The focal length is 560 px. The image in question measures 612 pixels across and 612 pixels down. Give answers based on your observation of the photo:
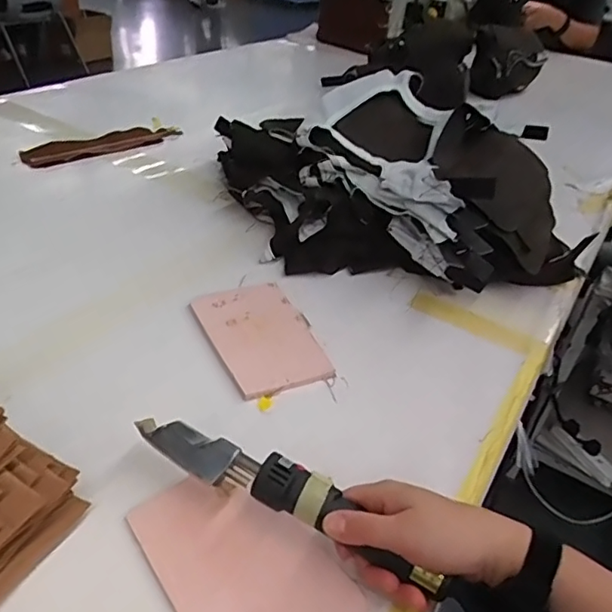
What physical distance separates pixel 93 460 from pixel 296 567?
0.212 meters

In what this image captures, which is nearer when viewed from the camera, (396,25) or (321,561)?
(321,561)

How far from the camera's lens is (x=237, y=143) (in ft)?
2.863

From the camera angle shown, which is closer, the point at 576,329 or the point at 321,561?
the point at 321,561

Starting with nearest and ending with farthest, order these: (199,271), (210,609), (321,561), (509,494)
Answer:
1. (210,609)
2. (321,561)
3. (199,271)
4. (509,494)

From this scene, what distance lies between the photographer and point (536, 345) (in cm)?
67.7

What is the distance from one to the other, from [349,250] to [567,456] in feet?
3.027

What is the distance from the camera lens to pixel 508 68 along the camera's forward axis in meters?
1.428

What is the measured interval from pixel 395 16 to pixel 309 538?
7.116ft

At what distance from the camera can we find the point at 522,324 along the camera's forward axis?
73.8 centimetres

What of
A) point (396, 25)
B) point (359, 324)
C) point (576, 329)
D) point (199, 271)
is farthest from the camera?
point (396, 25)

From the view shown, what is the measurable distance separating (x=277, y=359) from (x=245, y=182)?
360 millimetres

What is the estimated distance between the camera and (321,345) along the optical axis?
0.636 m

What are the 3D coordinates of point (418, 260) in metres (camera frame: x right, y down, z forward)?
(0.150, -0.060, 0.742)

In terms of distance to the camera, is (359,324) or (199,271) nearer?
(359,324)

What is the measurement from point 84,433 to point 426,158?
59.0 centimetres

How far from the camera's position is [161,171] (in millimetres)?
971

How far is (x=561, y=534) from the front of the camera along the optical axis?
1.376 metres

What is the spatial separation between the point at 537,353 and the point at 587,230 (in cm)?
39.7

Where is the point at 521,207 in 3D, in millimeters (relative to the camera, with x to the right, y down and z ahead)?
(325, -148, 841)

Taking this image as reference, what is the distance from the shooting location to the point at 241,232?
82.9 centimetres

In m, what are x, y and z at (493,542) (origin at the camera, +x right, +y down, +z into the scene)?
(0.128, 0.162, 0.380)

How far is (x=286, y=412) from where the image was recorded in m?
0.554
